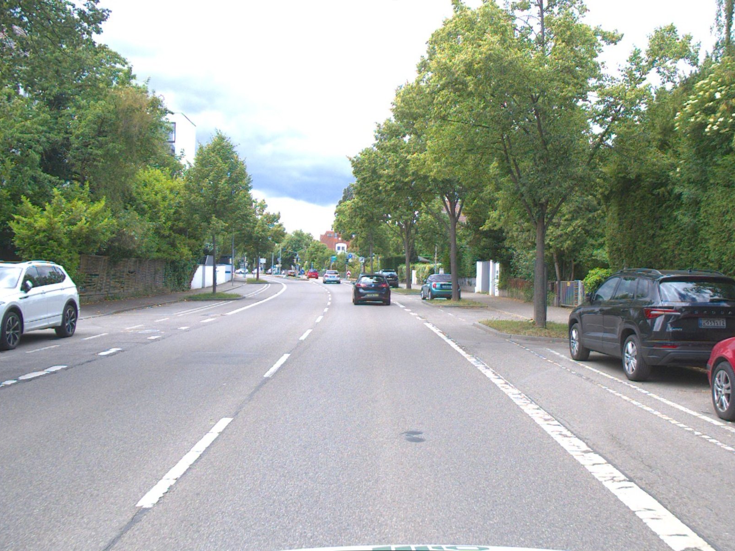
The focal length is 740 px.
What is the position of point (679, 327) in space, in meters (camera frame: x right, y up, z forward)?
(4.38, -0.69, 10.26)

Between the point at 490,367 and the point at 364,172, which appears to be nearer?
the point at 490,367

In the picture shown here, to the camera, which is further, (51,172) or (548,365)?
(51,172)

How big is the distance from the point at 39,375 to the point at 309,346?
552cm

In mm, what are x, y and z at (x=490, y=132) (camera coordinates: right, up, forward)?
(3033, 3338, 18105)

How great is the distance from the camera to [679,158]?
19466mm

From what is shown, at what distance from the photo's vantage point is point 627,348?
37.3 ft

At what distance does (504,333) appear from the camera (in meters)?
18.2

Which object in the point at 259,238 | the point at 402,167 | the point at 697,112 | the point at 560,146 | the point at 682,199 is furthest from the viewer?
the point at 259,238

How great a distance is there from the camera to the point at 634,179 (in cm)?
2115

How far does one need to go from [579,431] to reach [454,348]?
8.14m

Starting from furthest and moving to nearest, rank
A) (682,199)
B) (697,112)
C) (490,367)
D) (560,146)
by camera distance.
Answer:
(682,199) > (560,146) > (697,112) > (490,367)

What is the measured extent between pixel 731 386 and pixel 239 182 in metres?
34.2

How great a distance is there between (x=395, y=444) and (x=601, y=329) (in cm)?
678

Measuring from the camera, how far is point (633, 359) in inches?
431

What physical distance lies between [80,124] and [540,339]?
66.5 ft

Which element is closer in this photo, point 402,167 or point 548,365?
point 548,365

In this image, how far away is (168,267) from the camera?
136 ft

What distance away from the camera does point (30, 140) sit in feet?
85.9

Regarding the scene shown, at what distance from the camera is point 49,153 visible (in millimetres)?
28319

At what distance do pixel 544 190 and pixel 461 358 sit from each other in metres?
5.22

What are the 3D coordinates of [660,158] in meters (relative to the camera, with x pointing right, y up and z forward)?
(7.41, 2.83, 18.53)

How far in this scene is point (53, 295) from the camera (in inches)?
644
